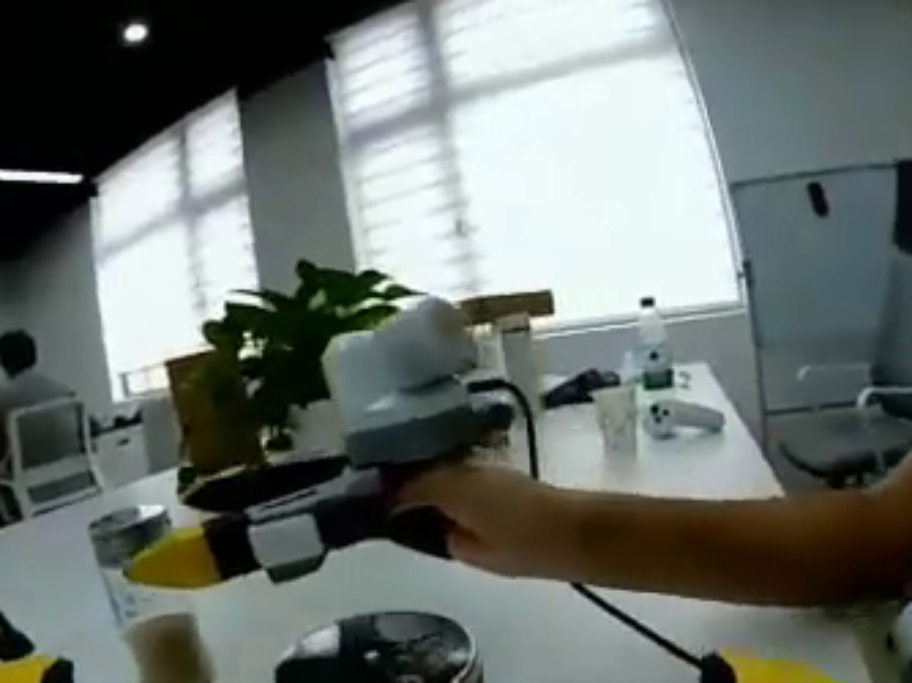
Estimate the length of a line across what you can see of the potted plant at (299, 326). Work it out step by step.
Real size ~ 28.6 cm
Edge pixels: (256, 419), (327, 268)
Size in pixels = sqrt((327 - 256)**2 + (419 - 268)**2) = 167 px
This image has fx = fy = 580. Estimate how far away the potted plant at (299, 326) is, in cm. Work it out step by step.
Depth = focal length * real size / size in pixels = 580 * 28.6 / 167 = 99.3 cm
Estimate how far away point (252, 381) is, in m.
0.99
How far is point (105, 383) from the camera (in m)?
4.00
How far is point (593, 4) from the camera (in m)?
1.93
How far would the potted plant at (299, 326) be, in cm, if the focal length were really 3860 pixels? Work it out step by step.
Depth = focal length * real size / size in pixels = 3860 * 28.6 / 167 = 661.1 cm
